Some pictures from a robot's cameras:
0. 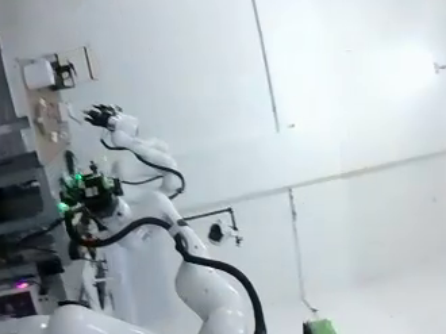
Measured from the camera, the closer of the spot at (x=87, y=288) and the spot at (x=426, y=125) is the spot at (x=87, y=288).
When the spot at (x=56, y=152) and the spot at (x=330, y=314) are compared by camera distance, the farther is the spot at (x=330, y=314).
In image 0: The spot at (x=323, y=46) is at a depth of 4.44 m.
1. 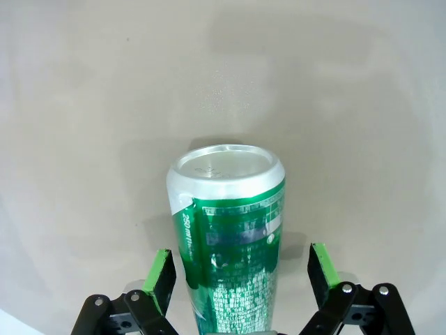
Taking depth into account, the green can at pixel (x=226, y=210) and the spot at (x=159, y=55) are 0.09 m apart.
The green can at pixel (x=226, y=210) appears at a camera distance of 0.10 m.
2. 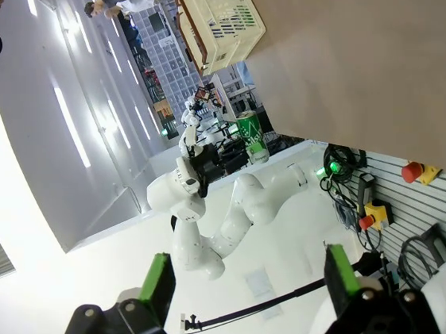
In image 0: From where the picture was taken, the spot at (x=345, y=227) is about 4.77 m away.
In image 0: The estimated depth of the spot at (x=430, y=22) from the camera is 4.49 m.
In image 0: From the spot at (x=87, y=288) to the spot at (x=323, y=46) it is 3.07 m.
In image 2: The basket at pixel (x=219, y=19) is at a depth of 0.78 m.
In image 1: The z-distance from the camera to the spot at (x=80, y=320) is 0.08 m.
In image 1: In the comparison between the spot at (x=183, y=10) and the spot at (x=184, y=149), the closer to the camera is the spot at (x=183, y=10).
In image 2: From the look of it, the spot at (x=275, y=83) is 0.96 m from the camera.
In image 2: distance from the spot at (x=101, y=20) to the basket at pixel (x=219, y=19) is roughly 6.00 m
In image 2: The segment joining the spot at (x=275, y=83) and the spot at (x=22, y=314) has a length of 3.00 m.
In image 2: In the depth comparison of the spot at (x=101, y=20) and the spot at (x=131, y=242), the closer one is the spot at (x=131, y=242).
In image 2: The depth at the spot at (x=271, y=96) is 1.07 m.
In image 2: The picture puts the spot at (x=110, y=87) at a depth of 5.01 m.
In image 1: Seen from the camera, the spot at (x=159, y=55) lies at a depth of 0.12 m.
